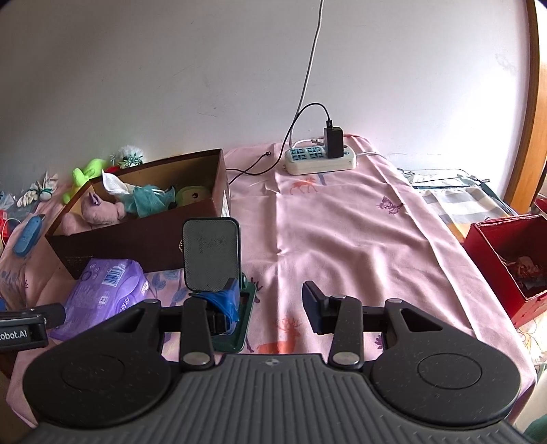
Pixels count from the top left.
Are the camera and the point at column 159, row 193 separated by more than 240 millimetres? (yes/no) yes
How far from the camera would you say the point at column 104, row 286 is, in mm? 273 millimetres
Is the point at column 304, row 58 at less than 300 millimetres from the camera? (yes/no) no
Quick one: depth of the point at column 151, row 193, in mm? 368 millimetres
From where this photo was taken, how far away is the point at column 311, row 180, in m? 0.555 metres
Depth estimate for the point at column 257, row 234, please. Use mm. 424 millimetres
